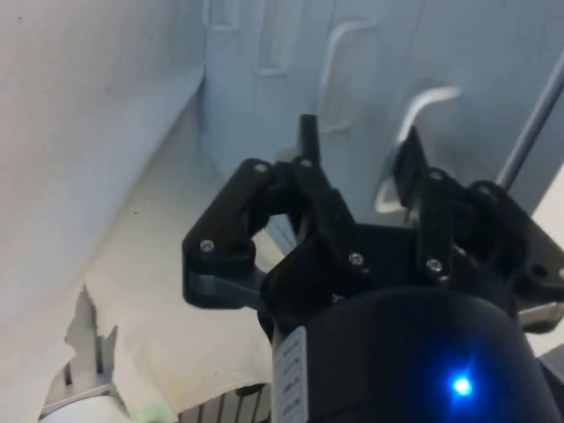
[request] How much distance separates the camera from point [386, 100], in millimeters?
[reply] About 280 mm from the camera.
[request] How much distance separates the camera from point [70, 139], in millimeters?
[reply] About 473 mm from the camera.
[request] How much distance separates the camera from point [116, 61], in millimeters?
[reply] About 452 mm from the camera.
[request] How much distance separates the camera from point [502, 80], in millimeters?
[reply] About 216 mm from the camera.
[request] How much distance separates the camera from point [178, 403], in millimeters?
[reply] About 859 mm from the camera.
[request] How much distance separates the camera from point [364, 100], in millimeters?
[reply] About 296 mm from the camera.
